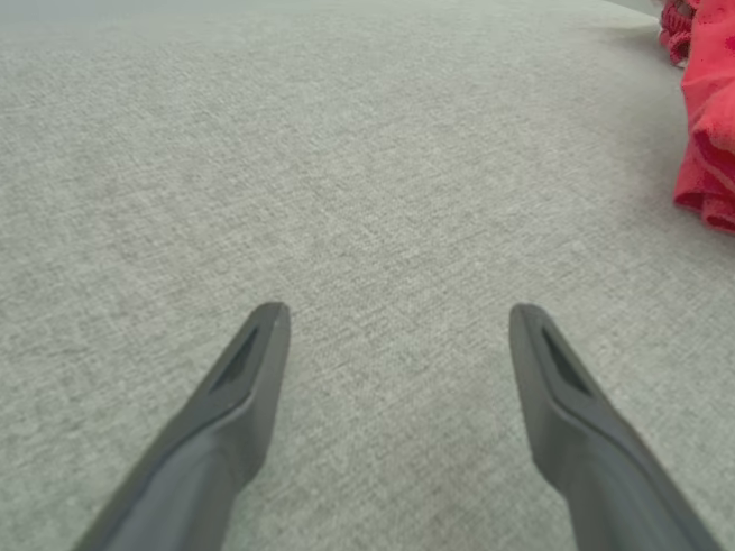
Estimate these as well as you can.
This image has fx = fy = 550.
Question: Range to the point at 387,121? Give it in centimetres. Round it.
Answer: 21 centimeters

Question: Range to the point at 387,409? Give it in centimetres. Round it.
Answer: 11 centimeters

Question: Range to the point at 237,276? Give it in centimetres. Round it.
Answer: 13 centimeters

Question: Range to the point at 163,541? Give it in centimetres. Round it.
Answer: 6 centimeters

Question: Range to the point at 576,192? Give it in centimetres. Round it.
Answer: 20 centimeters

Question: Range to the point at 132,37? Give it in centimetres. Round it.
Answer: 23 centimeters

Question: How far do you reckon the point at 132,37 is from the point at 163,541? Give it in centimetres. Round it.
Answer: 23 centimeters

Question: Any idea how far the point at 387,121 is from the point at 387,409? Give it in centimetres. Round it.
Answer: 13 centimeters

